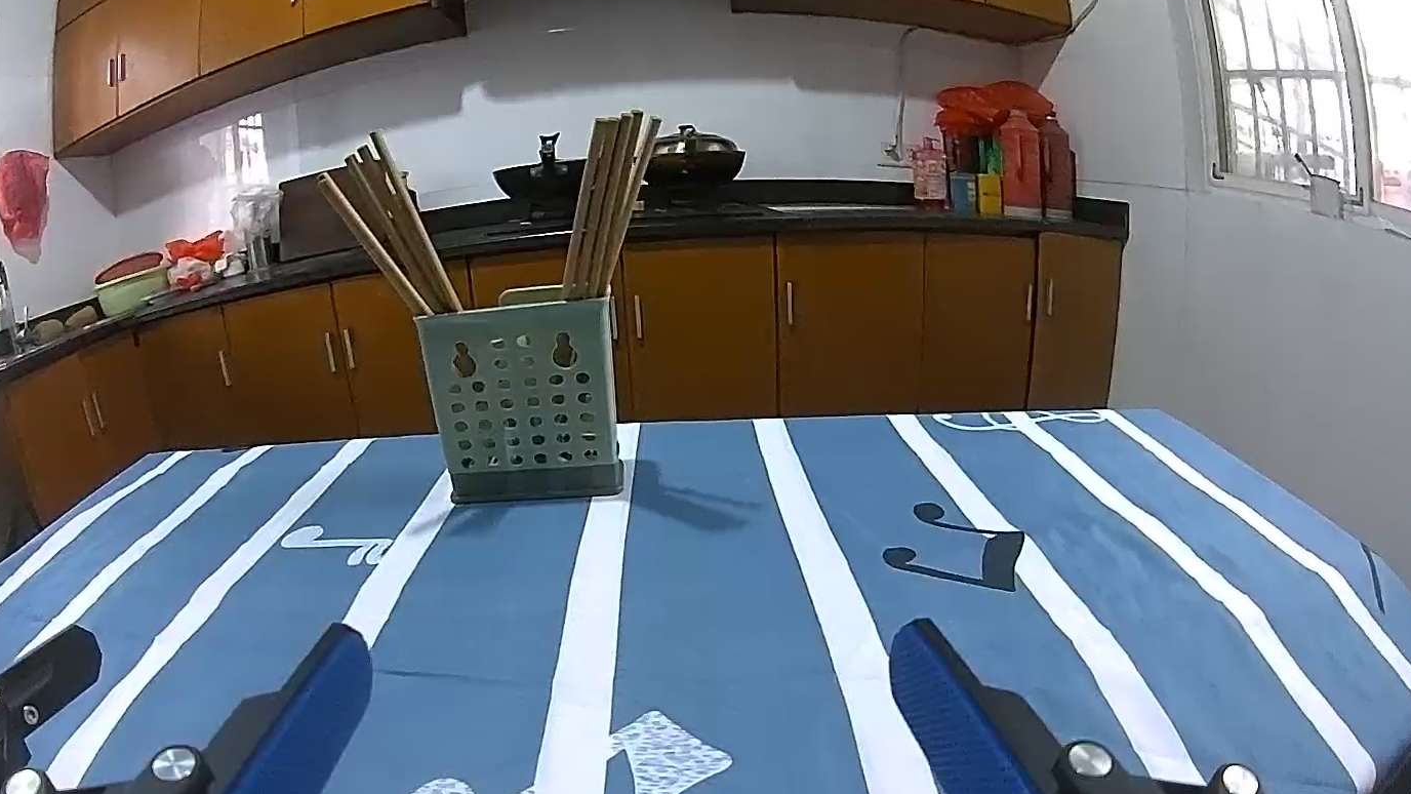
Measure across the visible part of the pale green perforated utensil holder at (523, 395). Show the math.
Real size: about 12.8 cm
Edges: (433, 402), (613, 387)
Size in pixels = sqrt((613 - 433)^2 + (402 - 387)^2) = 181 px
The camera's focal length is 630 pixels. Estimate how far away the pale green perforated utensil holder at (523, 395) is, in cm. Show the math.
Distance = focal length * real size / size in pixels = 630 * 12.8 / 181 = 44.6 cm
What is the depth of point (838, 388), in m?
1.62
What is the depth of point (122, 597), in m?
0.34
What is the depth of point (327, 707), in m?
0.09
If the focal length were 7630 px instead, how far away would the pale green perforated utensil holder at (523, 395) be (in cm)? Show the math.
Distance = focal length * real size / size in pixels = 7630 * 12.8 / 181 = 539.6 cm
